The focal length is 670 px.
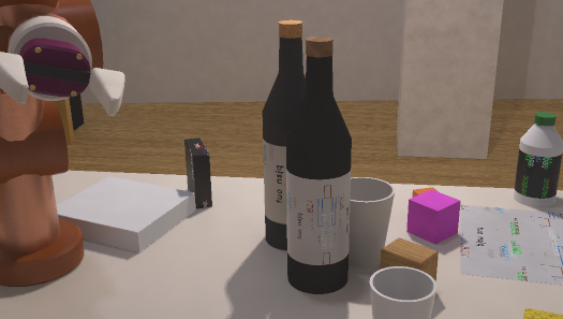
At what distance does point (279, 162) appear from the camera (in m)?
0.86

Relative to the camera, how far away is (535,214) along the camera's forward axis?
100.1cm

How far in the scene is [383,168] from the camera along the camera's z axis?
9.384 ft

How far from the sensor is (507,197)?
1060mm

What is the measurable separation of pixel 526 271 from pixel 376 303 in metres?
0.30

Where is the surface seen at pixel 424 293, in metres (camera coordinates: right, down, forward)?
(0.145, 0.136, 0.678)

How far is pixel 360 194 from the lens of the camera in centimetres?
89.3

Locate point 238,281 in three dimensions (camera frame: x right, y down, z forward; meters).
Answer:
(-0.053, 0.153, 0.837)

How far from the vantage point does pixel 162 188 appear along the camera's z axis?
3.388 feet

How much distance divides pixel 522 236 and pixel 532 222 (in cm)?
5.1

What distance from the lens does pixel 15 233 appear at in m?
0.83

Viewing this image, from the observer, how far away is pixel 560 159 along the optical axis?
1.00 metres

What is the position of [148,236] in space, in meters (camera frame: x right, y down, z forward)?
(-0.182, 0.106, 0.922)

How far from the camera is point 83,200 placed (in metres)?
1.00

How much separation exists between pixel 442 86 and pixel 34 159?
2.28 m
